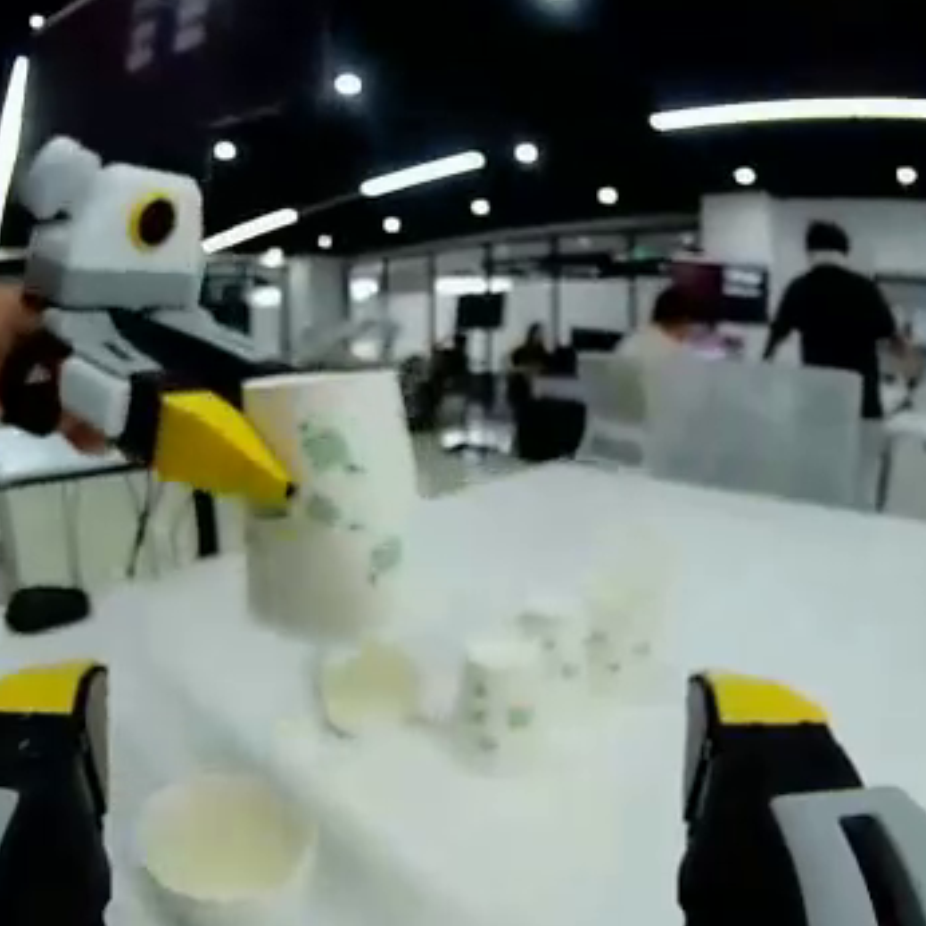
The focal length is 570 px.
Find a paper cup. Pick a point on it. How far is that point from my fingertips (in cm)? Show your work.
Where the fingertips would meet: pixel (435, 658), depth ~ 12.8 cm
Paper cup: pixel (322, 552), depth ~ 16.8 cm
Forward = object depth - fingertip depth = 16.8 - 12.8 = 4.0 cm
Right of the fingertips ~ -3.1 cm
Down from the fingertips ~ -1.7 cm
Total distance = sqrt(forward**2 + right**2 + down**2) = sqrt(4.0**2 + (-3.1)**2 + (-1.7)**2) = 5.3 cm
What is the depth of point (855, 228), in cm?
338.1
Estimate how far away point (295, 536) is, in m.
0.170
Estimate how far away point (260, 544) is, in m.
0.179
